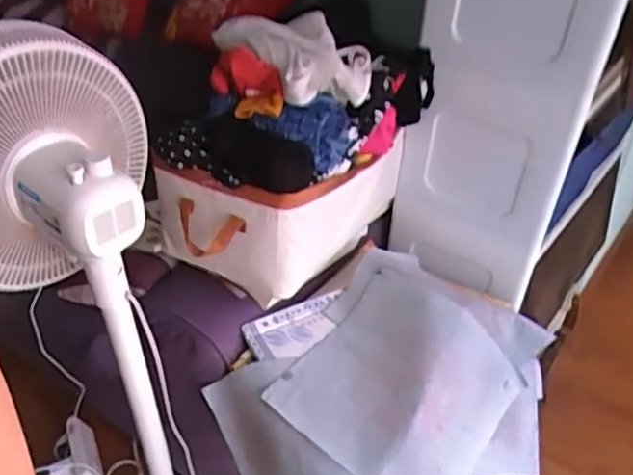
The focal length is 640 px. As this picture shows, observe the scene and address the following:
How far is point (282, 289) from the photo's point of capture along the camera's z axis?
1.00m

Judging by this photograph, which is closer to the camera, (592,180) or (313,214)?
(313,214)

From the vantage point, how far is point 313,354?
1065 mm

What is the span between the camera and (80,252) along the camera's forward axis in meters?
0.73

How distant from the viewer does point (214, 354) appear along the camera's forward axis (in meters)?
1.08

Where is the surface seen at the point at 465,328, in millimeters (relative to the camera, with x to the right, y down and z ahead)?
(243, 150, 1067)

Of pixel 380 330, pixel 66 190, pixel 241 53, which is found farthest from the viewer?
pixel 380 330

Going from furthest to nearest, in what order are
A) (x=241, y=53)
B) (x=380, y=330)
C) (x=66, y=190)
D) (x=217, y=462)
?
1. (x=217, y=462)
2. (x=380, y=330)
3. (x=241, y=53)
4. (x=66, y=190)

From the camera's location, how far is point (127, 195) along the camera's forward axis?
72.4cm

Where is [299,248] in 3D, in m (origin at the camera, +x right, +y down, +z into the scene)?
(-0.027, 0.017, 0.979)

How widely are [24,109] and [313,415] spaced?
0.59 meters

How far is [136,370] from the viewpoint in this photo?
967 millimetres

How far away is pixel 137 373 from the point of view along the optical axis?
97.3cm

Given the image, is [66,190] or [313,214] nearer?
[66,190]

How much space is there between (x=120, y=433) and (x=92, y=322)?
424 mm

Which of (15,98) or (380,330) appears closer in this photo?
(15,98)

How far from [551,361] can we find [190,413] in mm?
1074

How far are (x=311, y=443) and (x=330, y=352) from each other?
0.531 ft

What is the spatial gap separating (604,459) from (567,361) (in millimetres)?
287

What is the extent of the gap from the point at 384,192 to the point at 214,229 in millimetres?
414

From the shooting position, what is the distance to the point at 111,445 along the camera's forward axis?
5.027 feet

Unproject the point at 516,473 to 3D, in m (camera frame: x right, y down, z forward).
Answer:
(0.323, 0.383, 1.042)

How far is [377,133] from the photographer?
3.481 ft
